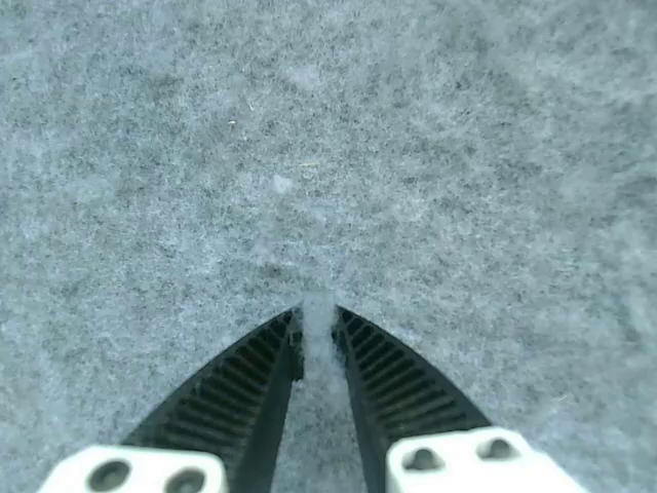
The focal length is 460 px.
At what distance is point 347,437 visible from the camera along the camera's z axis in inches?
5.24

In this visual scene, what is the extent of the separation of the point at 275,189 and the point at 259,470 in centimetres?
7.8

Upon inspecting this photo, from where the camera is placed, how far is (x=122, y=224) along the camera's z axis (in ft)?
0.493

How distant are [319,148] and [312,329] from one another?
0.053 m

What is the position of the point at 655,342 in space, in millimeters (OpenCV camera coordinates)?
(82, 24, 117)

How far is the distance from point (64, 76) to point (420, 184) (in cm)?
12.5

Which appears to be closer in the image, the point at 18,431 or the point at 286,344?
the point at 286,344

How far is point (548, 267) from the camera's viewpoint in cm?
12.3

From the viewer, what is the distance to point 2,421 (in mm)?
159

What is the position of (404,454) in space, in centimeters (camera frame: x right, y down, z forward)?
(1.3, 3.4, 7.6)

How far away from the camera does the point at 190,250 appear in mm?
145

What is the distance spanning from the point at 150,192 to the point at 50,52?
63 mm

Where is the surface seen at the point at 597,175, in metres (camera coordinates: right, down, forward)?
(0.070, -0.018, 0.121)

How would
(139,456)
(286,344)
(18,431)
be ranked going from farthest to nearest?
(18,431) → (286,344) → (139,456)

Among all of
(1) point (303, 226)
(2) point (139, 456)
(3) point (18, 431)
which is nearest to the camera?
(2) point (139, 456)

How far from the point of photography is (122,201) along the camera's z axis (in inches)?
5.93

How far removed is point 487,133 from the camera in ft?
0.416

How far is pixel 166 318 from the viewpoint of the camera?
5.76 inches

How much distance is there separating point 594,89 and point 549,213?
0.034 meters

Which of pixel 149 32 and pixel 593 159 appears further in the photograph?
pixel 149 32

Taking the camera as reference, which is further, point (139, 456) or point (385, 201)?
point (385, 201)

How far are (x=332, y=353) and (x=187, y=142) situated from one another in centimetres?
7.9

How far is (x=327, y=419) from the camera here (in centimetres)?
13.4
